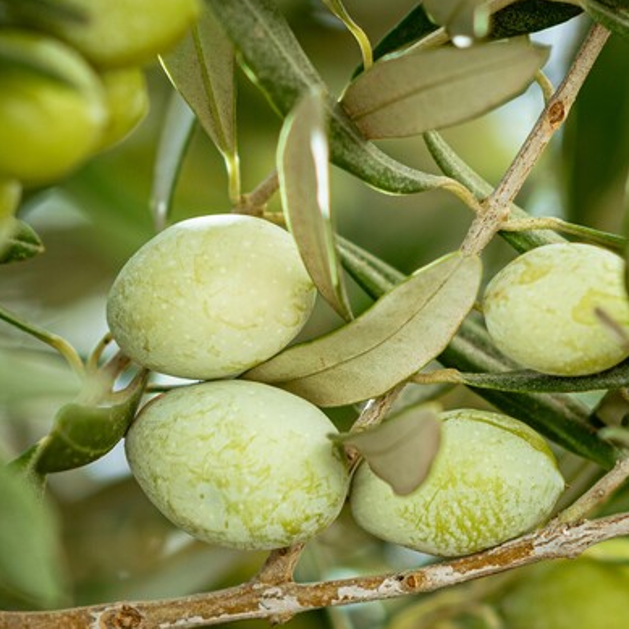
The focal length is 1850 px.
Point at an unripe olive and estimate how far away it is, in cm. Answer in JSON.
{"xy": [238, 463], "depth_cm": 20.0}
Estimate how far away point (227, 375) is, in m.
0.212
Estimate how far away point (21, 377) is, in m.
0.155
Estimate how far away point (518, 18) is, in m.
0.218
